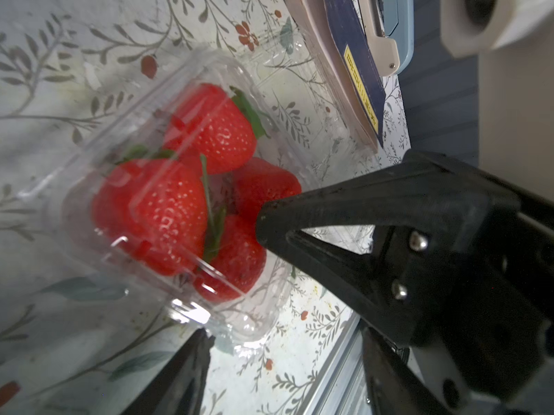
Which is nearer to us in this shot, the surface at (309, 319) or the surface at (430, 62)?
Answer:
the surface at (309, 319)
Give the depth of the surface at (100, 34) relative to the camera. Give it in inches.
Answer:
roughly 4.1 inches
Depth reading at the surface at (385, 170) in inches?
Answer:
roughly 3.5 inches
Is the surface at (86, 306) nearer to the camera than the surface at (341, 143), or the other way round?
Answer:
the surface at (86, 306)
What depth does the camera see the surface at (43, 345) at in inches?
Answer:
roughly 3.3 inches
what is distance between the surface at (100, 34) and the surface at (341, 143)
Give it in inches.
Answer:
roughly 8.2 inches
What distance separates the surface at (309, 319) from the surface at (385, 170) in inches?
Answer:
roughly 5.6 inches
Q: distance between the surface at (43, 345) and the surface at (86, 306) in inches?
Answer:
roughly 0.6 inches
